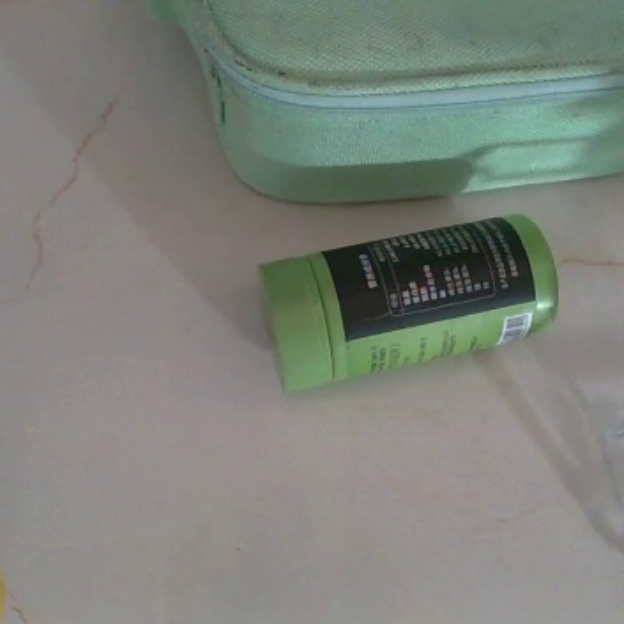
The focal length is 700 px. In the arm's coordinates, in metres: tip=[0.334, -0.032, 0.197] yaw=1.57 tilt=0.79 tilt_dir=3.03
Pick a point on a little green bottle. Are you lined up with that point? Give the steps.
Little green bottle: pixel (407, 301)
Spot straight below the gripper: (294, 554)
Error right in the picture ≈ 0.037 m
Error up in the picture ≈ 0.085 m
Picture right, in the arm's axes = (cos(yaw), sin(yaw)) = (cos(1.57), sin(1.57)) = (0.001, 1.000)
Picture up, in the arm's axes = (-sin(yaw), cos(yaw)) = (-1.000, 0.001)
Move = error right × picture right + error up × picture up = 0.037 × (0.001, 1.000) + 0.085 × (-1.000, 0.001) = (-0.085, 0.037) m
New position = tip + move = (0.334, -0.032) + (-0.085, 0.037) = (0.249, 0.005) m
Length of the move = √((-0.085)² + 0.037²) = 0.093 m
Lined up (within 0.02 m)? 0.093 ≥ 0.02, so no
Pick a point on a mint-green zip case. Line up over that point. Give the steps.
Mint-green zip case: pixel (474, 25)
Spot straight below the gripper: (294, 554)
Error right in the picture ≈ 0.055 m
Error up in the picture ≈ 0.167 m
Picture right, in the arm's axes = (cos(yaw), sin(yaw)) = (cos(1.57), sin(1.57)) = (0.001, 1.000)
Picture up, in the arm's axes = (-sin(yaw), cos(yaw)) = (-1.000, 0.001)
Move = error right × picture right + error up × picture up = 0.055 × (0.001, 1.000) + 0.167 × (-1.000, 0.001) = (-0.167, 0.055) m
New position = tip + move = (0.334, -0.032) + (-0.167, 0.055) = (0.167, 0.023) m
Length of the move = √((-0.167)² + 0.055²) = 0.176 m
Lined up before moving (within 0.02 m)? 0.176 ≥ 0.02, so no
